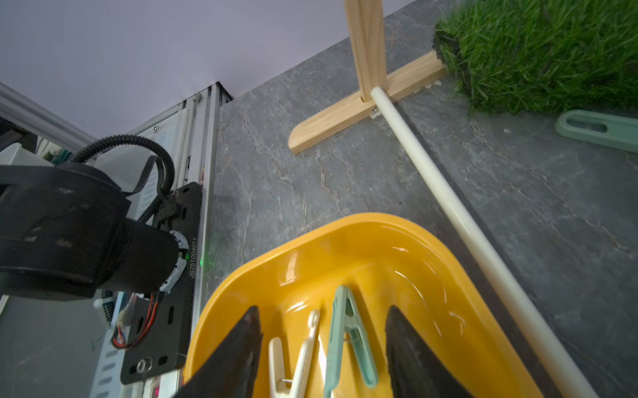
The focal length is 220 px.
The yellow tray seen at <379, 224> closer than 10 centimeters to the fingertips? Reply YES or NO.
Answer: YES.
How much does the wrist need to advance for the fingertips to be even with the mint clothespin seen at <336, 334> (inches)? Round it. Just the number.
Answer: 1
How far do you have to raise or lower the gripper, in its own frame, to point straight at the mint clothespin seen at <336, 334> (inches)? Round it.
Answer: 2 down
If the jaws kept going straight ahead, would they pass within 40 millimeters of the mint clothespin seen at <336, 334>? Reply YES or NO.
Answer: NO.
